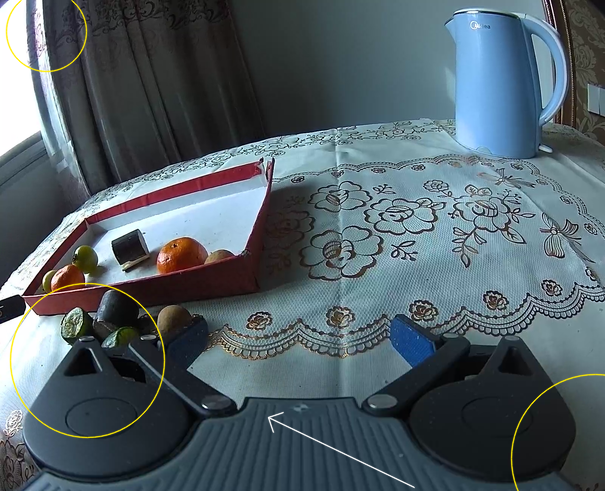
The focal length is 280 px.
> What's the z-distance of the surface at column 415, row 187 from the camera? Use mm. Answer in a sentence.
It's about 285 millimetres away.
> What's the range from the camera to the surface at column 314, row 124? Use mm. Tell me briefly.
Roughly 1127 millimetres.
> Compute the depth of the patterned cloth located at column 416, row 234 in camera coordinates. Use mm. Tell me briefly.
218 millimetres from the camera.
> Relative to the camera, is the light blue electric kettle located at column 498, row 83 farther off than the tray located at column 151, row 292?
Yes.
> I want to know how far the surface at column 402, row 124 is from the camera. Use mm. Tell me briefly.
508 millimetres from the camera.
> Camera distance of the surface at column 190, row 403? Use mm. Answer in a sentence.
That's 56 millimetres.
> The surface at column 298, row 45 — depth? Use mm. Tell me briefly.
Roughly 929 millimetres from the viewpoint.
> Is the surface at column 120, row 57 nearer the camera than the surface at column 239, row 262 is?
No.
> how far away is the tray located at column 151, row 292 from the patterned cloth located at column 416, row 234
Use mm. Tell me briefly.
Straight line: 216 millimetres.
